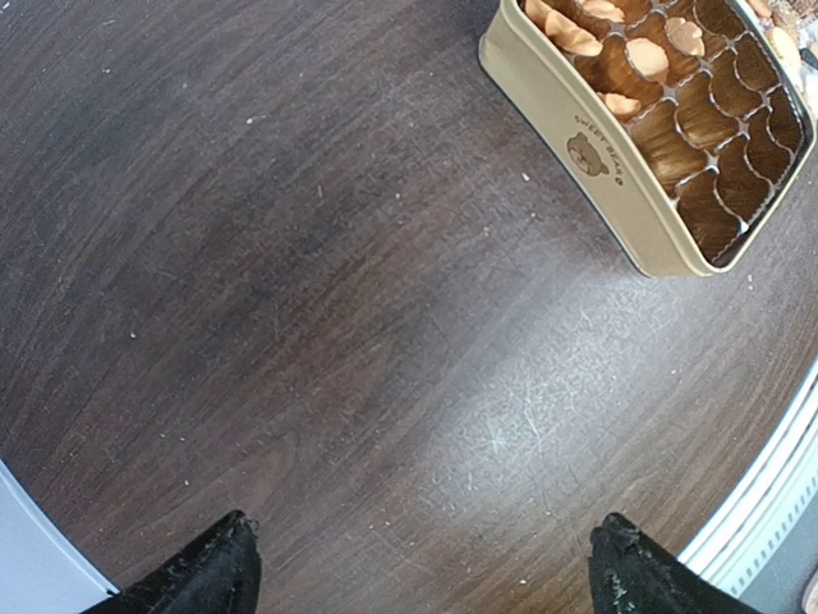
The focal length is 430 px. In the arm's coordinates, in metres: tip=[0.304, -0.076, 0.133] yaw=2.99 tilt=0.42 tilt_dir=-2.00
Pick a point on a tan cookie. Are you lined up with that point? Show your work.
Tan cookie: at (683, 32)
Going straight down, the gripper lands at: (394, 417)
Gap right in the picture ≈ 0.167 m
Gap up in the picture ≈ 0.227 m
Picture right, in the arm's axes = (cos(yaw), sin(yaw)) = (cos(2.99), sin(2.99)) = (-0.989, 0.151)
Picture up, in the arm's axes = (-sin(yaw), cos(yaw)) = (-0.151, -0.989)
Move = gap right · picture right + gap up · picture up = 0.167 · (-0.989, 0.151) + 0.227 · (-0.151, -0.989) = (-0.199, -0.199) m
Goal = tip + move = (0.304, -0.076) + (-0.199, -0.199) = (0.105, -0.275) m
Distance to move = √((-0.199)² + (-0.199)²) = 0.281 m
Lined up (within 0.02 m)? 0.281 ≥ 0.02, so no
